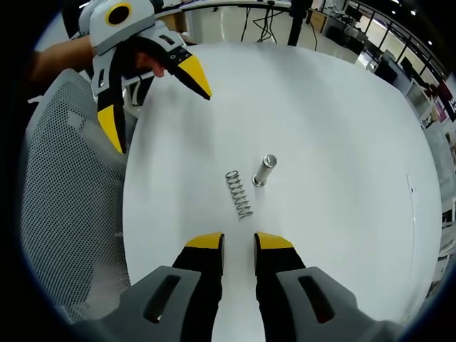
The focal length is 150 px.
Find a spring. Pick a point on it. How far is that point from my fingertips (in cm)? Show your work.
Where the fingertips would meet: at (237, 237), depth ≈ 12.5 cm
Spring: at (240, 193), depth ≈ 16.8 cm
Forward = object depth − fingertip depth = 16.8 − 12.5 = 4.3 cm
Right of the fingertips ≈ 0.4 cm
Down from the fingertips ≈ -3.4 cm
Total distance = √(forward² + right² + down²) = √(4.3² + 0.4² + (-3.4)²) = 5.5 cm
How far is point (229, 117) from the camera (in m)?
0.209
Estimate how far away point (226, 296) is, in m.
0.123
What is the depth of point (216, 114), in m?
0.211
